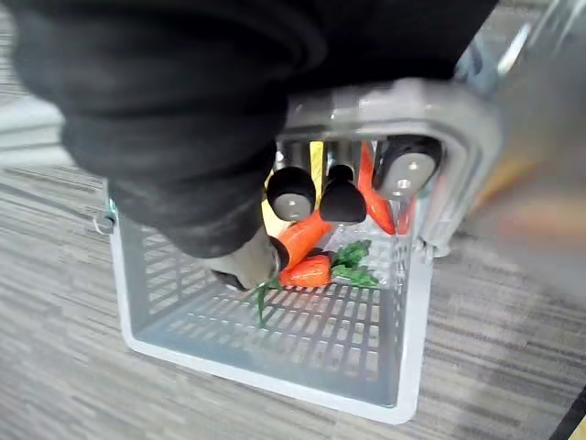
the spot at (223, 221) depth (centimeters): 7
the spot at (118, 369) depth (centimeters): 94
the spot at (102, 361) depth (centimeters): 96
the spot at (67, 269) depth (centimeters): 93
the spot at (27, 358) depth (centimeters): 111
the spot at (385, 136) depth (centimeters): 7
